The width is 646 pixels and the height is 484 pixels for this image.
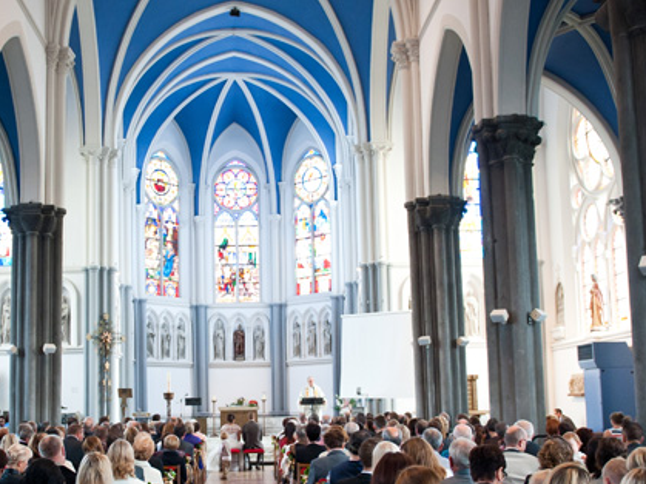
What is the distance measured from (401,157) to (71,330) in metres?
12.7

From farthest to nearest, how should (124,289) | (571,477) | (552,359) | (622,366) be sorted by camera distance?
(124,289) → (552,359) → (622,366) → (571,477)

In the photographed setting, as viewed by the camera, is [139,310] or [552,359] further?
[139,310]

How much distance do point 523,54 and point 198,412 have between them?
84.8 ft

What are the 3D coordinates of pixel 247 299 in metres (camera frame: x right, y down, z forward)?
(-3.50, 2.67, 39.73)

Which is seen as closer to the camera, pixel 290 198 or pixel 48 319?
pixel 48 319

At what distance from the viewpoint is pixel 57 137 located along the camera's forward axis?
1884 cm

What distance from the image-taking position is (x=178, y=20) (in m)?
29.0

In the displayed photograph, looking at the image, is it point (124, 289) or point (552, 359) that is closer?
point (552, 359)

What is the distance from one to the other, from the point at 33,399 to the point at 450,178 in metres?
10.2

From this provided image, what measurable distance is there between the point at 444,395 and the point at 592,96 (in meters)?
8.82

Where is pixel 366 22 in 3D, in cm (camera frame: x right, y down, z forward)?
(126, -663, 2702)

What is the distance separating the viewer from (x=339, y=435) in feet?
32.0

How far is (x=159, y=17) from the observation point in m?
28.2

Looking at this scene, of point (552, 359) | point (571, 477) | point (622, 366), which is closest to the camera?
point (571, 477)

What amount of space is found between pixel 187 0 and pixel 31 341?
15.0 m

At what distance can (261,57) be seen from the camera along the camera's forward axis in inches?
1324

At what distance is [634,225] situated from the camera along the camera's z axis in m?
9.30

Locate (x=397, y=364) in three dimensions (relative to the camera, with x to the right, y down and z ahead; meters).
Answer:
(1.68, 2.82, 20.02)

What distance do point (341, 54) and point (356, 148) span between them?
3.22 metres

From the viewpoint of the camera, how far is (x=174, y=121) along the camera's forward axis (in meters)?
38.9

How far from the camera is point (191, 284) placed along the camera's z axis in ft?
128

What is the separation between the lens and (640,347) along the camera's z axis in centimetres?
915
